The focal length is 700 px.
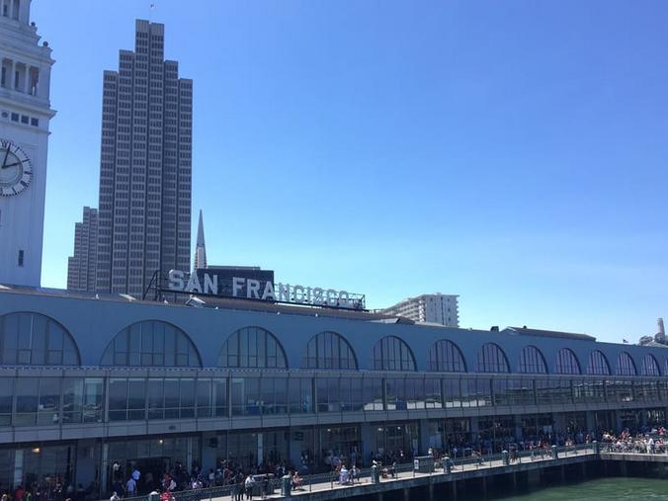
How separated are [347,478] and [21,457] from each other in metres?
19.9

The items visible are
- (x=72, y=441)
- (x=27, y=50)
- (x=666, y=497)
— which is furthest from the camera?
(x=27, y=50)

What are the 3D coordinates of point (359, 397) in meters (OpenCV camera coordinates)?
(2.06, 12.07, 57.11)

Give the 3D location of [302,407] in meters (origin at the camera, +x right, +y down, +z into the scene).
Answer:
(-2.37, 11.97, 53.05)

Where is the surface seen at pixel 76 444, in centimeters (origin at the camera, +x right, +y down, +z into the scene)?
(-1557, 1172, 4206)

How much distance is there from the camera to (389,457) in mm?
57342

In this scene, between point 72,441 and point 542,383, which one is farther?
point 542,383

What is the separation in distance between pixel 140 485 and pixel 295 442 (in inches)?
519

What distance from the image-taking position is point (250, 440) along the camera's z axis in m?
50.9

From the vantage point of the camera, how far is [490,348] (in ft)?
247

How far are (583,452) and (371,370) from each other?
2149 cm

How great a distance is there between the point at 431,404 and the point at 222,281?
22.1 m

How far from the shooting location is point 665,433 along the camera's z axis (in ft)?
246

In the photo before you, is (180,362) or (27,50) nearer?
(180,362)

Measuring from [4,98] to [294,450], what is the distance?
130 ft

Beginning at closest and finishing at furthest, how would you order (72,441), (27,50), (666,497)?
(72,441)
(666,497)
(27,50)

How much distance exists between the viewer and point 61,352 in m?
43.5

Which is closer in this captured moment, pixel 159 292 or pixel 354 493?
pixel 354 493

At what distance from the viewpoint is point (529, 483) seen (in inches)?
2355

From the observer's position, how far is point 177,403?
45.8m

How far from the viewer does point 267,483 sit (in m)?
41.2

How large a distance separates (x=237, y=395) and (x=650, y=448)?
1542 inches

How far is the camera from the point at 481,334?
74164 mm
